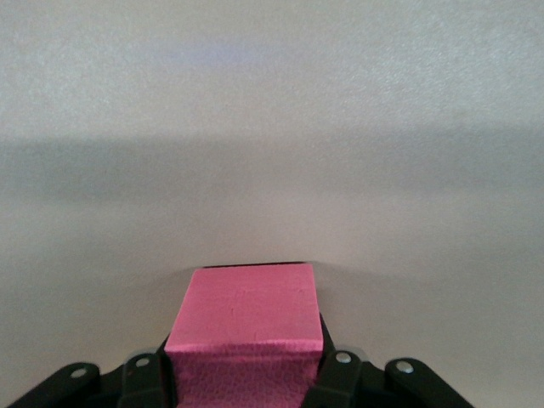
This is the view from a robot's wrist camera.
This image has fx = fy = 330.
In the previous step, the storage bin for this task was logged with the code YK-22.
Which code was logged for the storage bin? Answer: The storage bin was logged with the code YK-22.
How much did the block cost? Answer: I can't tell what the block cost from a photo.
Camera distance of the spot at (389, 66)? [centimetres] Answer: 14.8 cm
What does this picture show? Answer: A pink block sits between the black fingers of a gripper, in front of a plain greyish surface with a soft darker band across it.
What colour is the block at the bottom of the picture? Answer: The block is pink.
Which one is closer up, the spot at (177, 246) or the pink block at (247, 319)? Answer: the pink block at (247, 319)
